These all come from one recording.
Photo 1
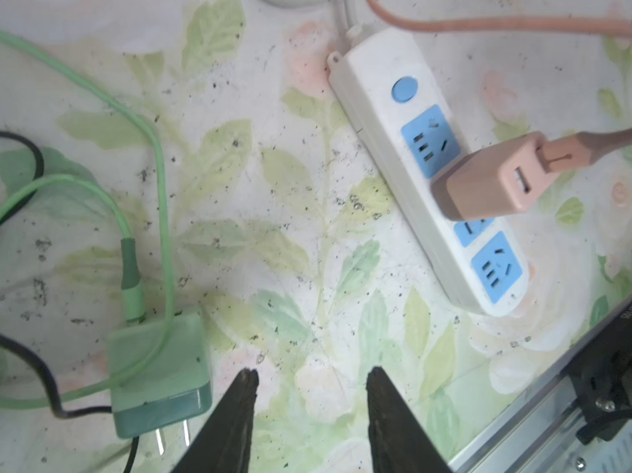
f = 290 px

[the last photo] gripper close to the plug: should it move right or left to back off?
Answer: Left.
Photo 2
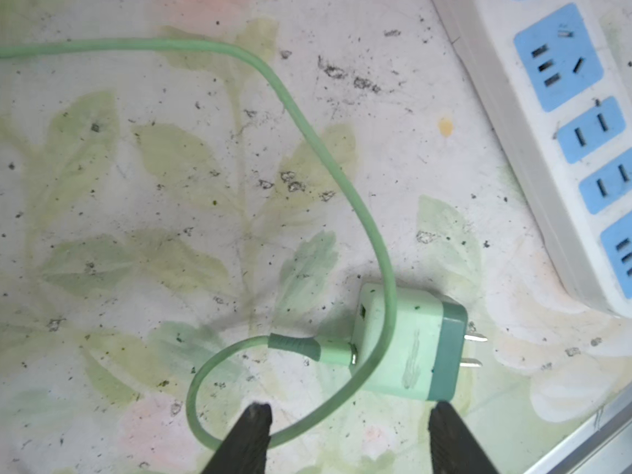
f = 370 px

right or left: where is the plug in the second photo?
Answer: Right.
